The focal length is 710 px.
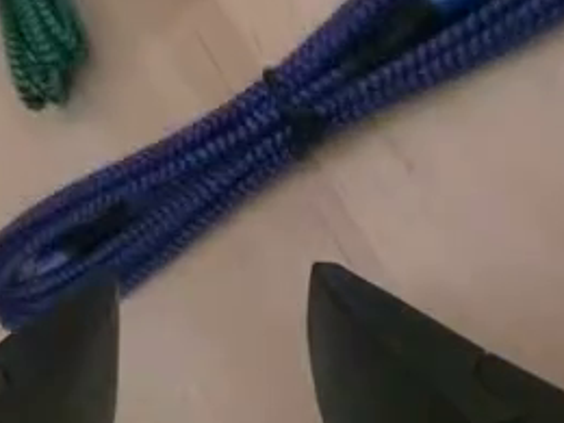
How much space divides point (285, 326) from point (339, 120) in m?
0.046

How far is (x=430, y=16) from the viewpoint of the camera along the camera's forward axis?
14.2 centimetres

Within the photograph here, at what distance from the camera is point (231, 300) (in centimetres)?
16.2

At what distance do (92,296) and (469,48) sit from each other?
3.55 inches

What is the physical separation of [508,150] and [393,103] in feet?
0.077

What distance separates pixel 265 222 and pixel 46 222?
0.058 meters

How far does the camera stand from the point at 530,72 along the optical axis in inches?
5.70

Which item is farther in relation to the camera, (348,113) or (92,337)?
(348,113)

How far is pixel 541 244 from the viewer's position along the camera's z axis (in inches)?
5.53

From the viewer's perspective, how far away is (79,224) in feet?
0.559

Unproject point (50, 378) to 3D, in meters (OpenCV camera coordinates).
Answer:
(-0.022, 0.016, 0.066)

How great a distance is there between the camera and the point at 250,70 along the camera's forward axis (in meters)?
0.168

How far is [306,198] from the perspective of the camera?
158mm

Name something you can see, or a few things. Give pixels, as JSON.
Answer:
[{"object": "cable", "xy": [309, 105]}]

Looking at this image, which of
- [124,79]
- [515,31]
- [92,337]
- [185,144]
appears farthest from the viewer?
[124,79]

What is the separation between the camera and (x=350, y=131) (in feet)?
0.514

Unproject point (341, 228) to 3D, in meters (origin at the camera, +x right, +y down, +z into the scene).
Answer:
(0.012, 0.004, 0.155)

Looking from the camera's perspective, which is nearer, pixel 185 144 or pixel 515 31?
pixel 515 31
